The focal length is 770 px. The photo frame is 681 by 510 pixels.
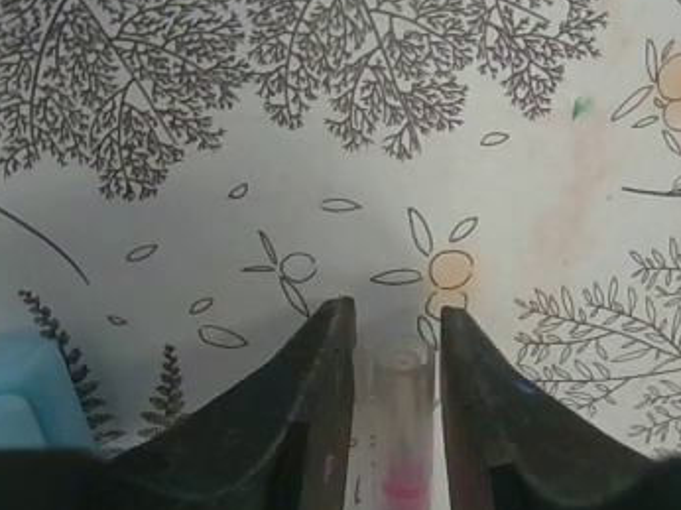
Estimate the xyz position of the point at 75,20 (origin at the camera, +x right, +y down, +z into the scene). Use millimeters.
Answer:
(-44, -39, 130)

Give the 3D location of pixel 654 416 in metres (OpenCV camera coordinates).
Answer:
(0.077, 0.039, 0.184)

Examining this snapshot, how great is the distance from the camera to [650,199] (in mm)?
161

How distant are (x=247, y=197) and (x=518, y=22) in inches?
2.39

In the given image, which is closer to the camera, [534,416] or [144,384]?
[534,416]

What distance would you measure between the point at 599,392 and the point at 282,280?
81 mm

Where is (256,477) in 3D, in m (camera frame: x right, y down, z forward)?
(-0.007, 0.020, 0.070)

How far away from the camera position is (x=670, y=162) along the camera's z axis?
0.158 meters

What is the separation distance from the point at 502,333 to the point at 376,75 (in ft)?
0.208

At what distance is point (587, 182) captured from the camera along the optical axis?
0.514ft

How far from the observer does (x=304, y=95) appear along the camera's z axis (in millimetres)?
141

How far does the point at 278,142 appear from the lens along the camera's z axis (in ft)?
0.470

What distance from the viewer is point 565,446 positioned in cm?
8.0

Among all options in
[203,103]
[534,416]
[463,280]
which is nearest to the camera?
[534,416]

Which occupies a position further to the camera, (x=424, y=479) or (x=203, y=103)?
(x=424, y=479)

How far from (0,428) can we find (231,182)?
5.8 cm

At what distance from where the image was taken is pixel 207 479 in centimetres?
7.1

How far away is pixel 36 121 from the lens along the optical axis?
5.33 inches

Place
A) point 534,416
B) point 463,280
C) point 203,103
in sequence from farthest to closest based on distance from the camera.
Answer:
1. point 463,280
2. point 203,103
3. point 534,416

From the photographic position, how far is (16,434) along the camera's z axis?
0.140m

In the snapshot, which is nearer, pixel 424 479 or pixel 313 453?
pixel 313 453

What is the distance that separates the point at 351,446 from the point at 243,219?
0.056 meters
